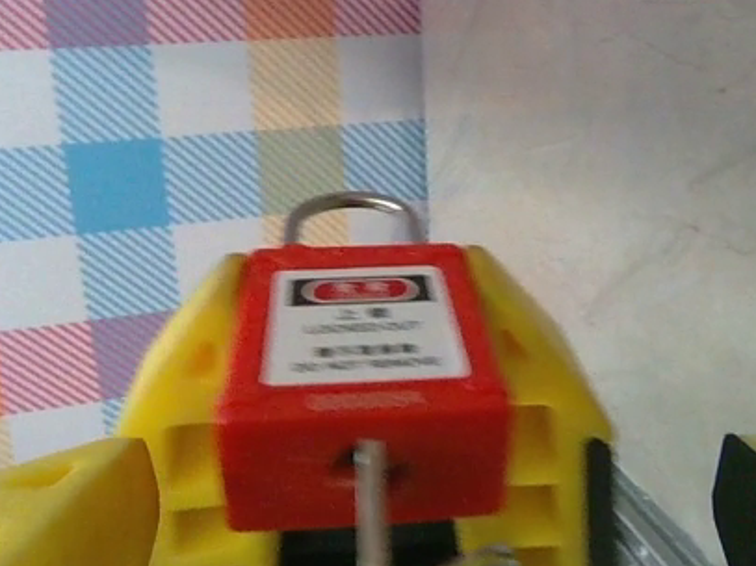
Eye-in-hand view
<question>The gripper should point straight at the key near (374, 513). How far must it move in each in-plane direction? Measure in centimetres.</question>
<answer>Left 0.8 cm, down 0.3 cm.</answer>
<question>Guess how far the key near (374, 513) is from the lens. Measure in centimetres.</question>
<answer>9.1 cm.</answer>
